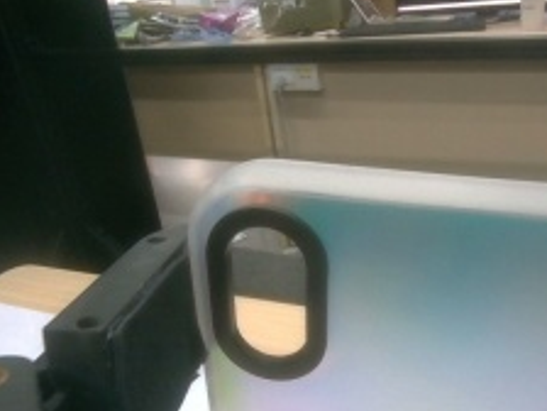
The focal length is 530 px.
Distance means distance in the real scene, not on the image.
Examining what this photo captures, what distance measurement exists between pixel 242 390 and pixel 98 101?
1499 millimetres

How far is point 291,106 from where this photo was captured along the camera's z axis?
1.750m

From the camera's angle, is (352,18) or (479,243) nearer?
(479,243)

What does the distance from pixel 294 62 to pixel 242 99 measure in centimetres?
25.5

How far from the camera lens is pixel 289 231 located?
76mm

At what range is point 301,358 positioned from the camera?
8.4cm

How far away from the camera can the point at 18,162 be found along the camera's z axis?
154.3 cm

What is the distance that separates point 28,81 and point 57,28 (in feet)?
0.521

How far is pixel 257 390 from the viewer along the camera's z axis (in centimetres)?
8.9

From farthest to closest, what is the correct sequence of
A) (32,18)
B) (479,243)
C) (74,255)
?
(74,255) → (32,18) → (479,243)

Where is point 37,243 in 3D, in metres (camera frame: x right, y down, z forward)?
(-0.653, 0.108, 1.620)

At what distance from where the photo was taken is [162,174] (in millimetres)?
2963

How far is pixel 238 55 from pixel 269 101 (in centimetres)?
19.0

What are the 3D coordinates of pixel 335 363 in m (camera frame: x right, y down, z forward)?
(0.010, 0.025, 0.083)

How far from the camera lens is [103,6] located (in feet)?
4.508

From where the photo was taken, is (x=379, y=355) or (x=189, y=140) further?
(x=189, y=140)

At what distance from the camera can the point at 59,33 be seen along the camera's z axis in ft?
4.716
